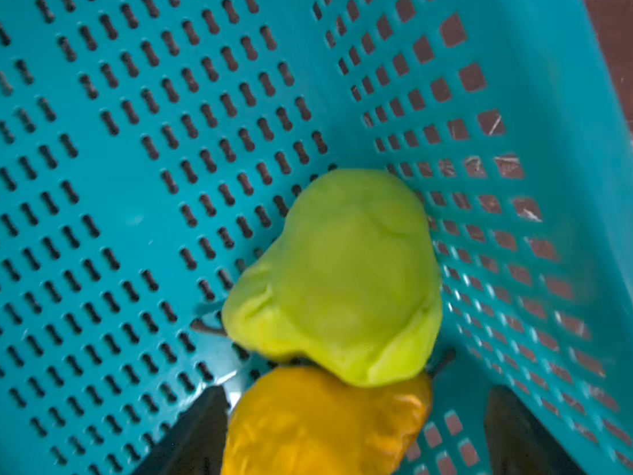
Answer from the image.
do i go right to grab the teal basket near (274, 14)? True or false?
false
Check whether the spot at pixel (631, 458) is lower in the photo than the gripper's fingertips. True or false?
true
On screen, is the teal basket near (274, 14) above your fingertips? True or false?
true
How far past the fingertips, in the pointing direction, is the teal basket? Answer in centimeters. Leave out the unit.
10.9
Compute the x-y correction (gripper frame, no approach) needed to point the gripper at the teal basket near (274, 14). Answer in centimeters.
3.5 to the left, 7.5 up
